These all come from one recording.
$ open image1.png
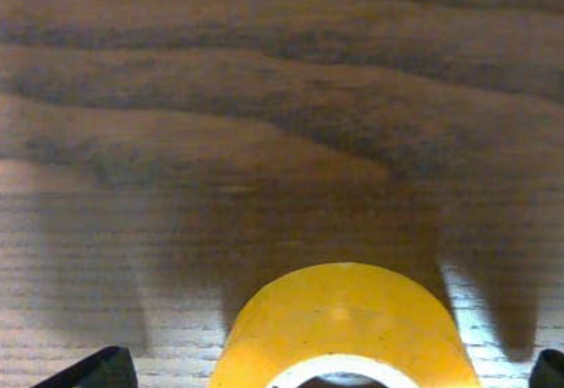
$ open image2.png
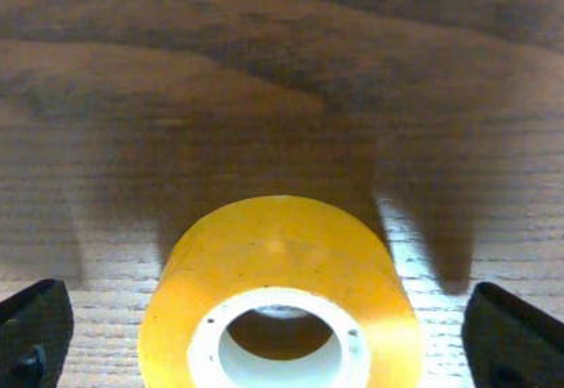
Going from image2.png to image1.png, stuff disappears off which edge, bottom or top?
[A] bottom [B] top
A
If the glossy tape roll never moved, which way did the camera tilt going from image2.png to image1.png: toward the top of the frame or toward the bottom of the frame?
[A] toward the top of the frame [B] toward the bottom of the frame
A
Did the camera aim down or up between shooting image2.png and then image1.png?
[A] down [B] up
B
